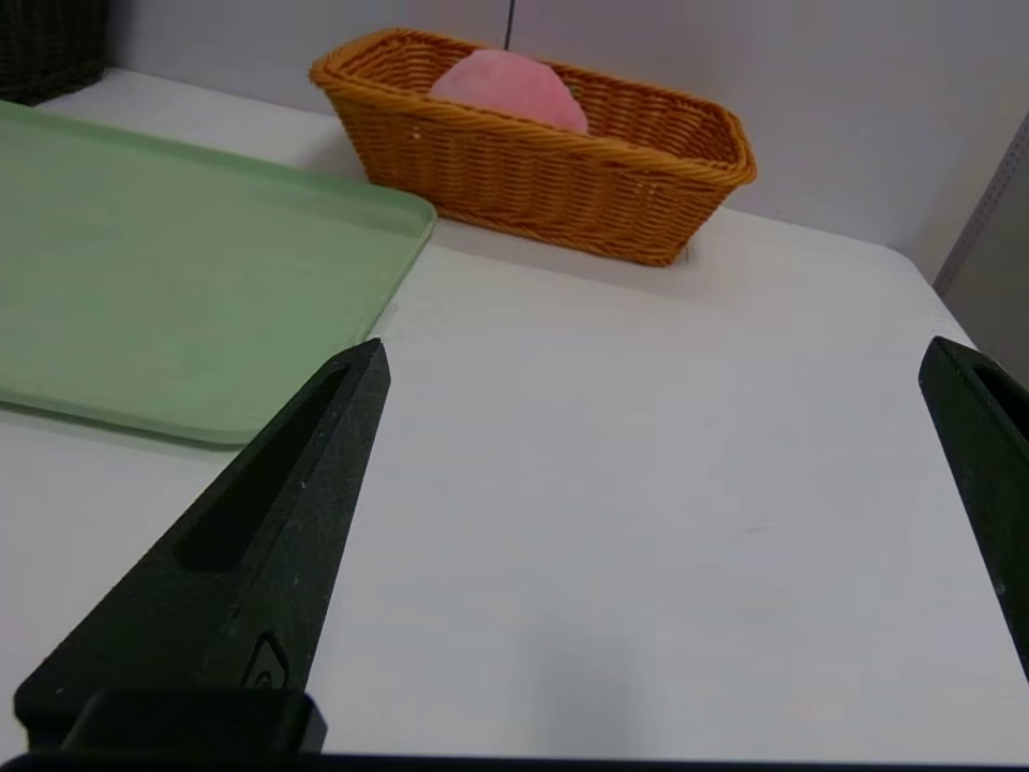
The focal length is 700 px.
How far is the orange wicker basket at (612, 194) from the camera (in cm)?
44.3
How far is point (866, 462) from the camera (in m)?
0.365
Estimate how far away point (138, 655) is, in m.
0.062
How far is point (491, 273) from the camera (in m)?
0.445
